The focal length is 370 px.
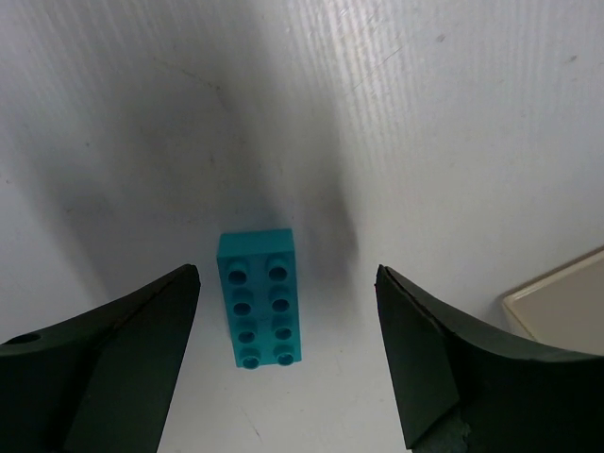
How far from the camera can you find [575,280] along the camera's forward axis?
17.9cm

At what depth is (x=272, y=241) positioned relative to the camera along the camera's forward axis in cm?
15.4

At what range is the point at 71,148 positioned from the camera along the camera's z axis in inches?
5.42

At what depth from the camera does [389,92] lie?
0.138 metres

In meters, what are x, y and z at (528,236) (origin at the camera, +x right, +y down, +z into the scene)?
(0.109, 0.002, 0.176)

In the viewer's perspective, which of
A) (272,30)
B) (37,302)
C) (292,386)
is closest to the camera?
(272,30)

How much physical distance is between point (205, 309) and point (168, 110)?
94 mm

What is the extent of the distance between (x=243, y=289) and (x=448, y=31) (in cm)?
12.4

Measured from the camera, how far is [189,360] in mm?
196

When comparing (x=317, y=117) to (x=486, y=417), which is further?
(x=317, y=117)

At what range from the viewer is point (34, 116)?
13.1 cm

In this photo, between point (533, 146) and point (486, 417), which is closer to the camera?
point (486, 417)

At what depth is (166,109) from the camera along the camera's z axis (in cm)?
13.4

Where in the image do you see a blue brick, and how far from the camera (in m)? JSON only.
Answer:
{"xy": [260, 299], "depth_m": 0.157}

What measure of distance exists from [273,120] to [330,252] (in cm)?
6.5

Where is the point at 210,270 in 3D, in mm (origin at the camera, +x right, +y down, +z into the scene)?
(-42, 17, 169)

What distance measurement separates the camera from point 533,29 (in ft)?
0.431
